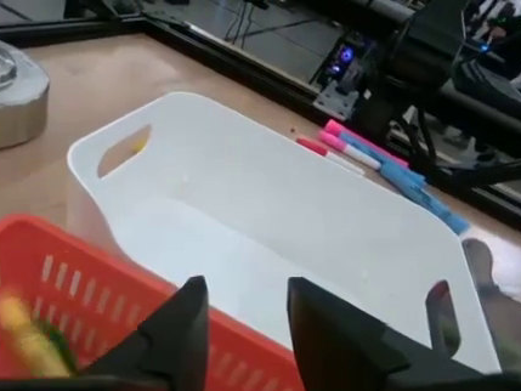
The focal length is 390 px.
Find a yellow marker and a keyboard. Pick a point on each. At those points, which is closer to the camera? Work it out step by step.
Yellow marker: pixel (33, 347), depth ≈ 16.0 cm
Keyboard: pixel (481, 84), depth ≈ 76.2 cm
Comparison: 16.0 < 76.2
Answer: yellow marker
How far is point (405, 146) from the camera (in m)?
0.54
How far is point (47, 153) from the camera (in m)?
0.29
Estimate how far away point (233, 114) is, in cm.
25.5
